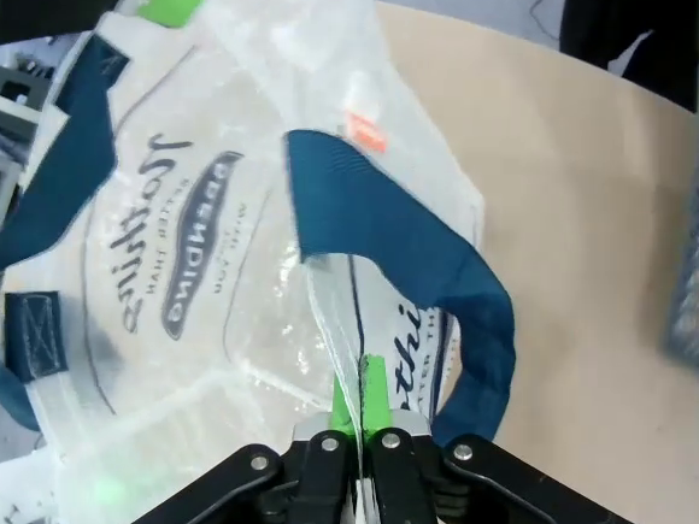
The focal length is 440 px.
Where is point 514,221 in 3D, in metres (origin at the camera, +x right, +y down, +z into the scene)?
(0.135, -0.033, 0.340)

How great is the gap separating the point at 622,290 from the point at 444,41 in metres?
0.278

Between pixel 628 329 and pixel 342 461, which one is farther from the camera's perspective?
pixel 628 329

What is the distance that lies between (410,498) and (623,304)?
1.001 ft

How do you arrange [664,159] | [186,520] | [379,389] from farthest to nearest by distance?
1. [664,159]
2. [379,389]
3. [186,520]

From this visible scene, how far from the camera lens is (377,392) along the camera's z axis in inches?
4.70

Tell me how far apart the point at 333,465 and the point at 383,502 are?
0.017 m

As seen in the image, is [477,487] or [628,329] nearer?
[477,487]

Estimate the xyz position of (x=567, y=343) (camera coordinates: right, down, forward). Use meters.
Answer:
(0.173, 0.065, 0.315)

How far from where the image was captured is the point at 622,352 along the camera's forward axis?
299 mm

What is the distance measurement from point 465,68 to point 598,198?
0.552 feet

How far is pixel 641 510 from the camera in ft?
0.904

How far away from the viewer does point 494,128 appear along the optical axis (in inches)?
13.97

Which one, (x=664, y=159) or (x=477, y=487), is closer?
(x=477, y=487)

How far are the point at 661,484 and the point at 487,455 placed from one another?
0.337m

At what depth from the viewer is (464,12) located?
4.100 ft

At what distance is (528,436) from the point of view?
31.1 cm

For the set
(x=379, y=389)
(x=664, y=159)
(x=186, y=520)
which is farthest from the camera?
(x=664, y=159)

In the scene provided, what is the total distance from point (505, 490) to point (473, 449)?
1.5cm

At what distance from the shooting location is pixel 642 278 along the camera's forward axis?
29.5cm

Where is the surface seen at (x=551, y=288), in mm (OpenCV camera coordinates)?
(161, 21, 323)

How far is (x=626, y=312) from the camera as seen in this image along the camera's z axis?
0.300 meters

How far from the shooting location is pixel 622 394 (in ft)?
0.970
